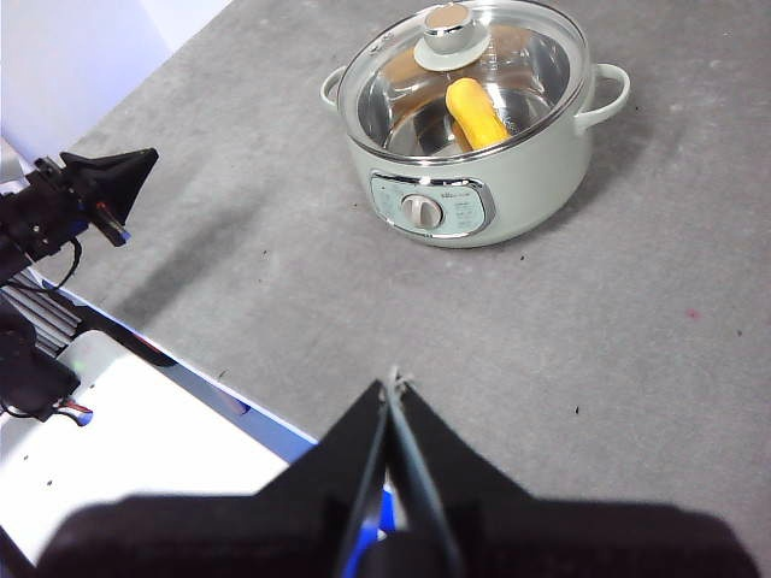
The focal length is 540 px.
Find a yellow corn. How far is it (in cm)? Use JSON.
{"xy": [478, 111], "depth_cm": 54.3}
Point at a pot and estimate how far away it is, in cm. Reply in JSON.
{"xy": [464, 181], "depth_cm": 46.0}
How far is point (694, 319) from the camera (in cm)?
45.9
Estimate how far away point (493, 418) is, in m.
0.46
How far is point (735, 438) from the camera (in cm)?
40.1
